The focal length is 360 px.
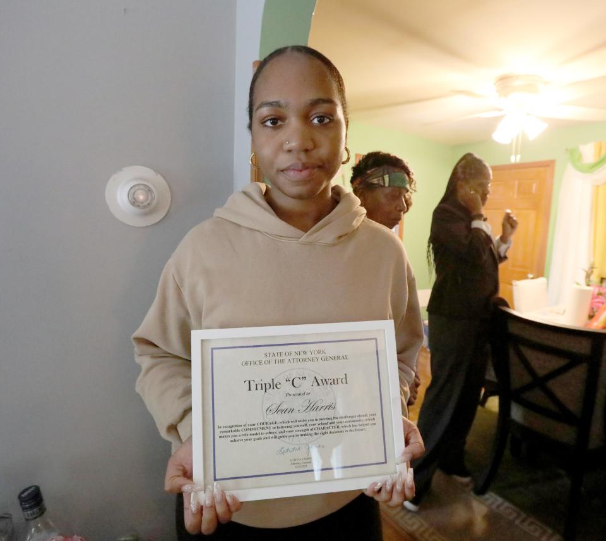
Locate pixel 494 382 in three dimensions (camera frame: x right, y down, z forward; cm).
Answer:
(95, 55, 179)

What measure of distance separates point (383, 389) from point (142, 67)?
0.80m

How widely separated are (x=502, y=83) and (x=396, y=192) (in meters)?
1.88

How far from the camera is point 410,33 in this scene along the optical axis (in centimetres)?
172

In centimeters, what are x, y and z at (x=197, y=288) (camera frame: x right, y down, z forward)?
(-18, 3, 60)

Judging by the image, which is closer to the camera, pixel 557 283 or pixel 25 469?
pixel 25 469

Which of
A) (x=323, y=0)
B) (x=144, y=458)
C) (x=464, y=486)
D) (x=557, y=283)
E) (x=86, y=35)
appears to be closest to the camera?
(x=86, y=35)

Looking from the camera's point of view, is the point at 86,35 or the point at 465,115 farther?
the point at 465,115

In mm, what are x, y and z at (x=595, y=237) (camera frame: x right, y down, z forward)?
(2725, -303, 3363)

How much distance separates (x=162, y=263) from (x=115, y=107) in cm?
35

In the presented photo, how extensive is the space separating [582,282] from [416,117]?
2188 millimetres

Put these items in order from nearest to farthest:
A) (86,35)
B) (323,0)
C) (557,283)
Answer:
(86,35) < (323,0) < (557,283)

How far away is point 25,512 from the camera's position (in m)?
0.70

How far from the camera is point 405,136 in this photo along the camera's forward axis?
3.78 meters

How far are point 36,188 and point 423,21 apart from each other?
169 centimetres

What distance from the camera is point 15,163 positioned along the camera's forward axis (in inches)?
27.5

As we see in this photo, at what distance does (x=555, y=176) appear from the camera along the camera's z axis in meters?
3.66

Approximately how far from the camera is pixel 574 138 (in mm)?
3506

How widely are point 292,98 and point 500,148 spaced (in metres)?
4.26

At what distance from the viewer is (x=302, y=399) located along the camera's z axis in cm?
53

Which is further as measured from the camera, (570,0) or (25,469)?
(570,0)

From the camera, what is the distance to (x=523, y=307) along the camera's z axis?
2781 millimetres

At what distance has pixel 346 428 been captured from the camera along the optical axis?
1.77 ft
